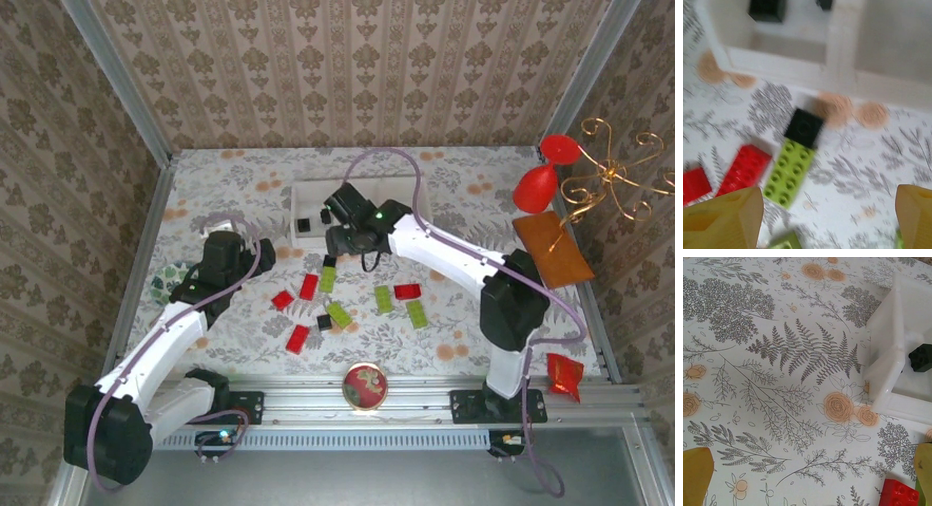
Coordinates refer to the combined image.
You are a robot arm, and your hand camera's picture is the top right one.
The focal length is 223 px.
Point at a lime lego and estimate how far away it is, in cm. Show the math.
Pixel: (790, 172)
Edge pixels: (775, 202), (801, 145)
Size in the image = √((801 − 775)² + (202 − 145)²) = 63 px
Real size ≈ 6.2 cm
Depth = focal length × real size ÷ size in the image = 223 × 6.2 ÷ 63 = 21.9 cm
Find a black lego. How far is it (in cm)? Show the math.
Pixel: (804, 127)
Edge pixels: (798, 142), (811, 113)
Size in the image = √((811 − 798)² + (142 − 113)²) = 32 px
Real size ≈ 3.1 cm
Depth = focal length × real size ÷ size in the image = 223 × 3.1 ÷ 32 = 21.6 cm
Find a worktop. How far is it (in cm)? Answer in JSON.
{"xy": [927, 147], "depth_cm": 21.8}
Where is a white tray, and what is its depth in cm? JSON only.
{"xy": [839, 50], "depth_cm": 16.8}
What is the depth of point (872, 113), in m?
0.228
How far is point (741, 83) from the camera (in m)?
0.249
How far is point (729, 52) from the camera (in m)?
0.205
